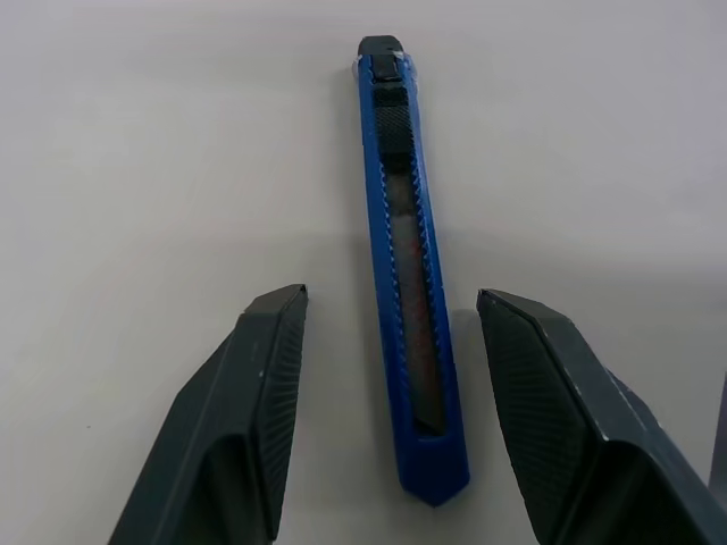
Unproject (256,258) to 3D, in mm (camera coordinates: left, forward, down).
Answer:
(24, 105, -4)

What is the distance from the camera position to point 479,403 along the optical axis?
96 millimetres

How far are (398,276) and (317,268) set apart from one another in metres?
0.02

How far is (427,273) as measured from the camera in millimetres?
97

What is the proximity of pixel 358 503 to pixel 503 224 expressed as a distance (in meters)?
0.07

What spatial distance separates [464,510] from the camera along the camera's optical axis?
89 millimetres

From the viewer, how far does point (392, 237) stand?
0.332 feet

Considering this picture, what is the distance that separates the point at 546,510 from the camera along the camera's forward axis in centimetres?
6.7

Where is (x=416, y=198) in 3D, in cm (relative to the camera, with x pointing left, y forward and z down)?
(-1.3, 10.3, -1.8)

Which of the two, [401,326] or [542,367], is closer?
[542,367]

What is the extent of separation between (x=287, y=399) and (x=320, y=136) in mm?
69

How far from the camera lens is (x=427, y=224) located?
0.327 ft

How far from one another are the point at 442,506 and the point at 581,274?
60 millimetres

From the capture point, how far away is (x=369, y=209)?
0.10 metres

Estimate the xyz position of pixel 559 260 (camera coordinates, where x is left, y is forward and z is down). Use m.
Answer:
(-0.047, 0.105, -0.004)

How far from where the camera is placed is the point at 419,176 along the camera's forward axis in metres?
0.10

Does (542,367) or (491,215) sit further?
(491,215)

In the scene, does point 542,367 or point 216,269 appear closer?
point 542,367

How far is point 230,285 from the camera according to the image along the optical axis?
0.10 meters

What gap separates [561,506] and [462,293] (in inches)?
1.91
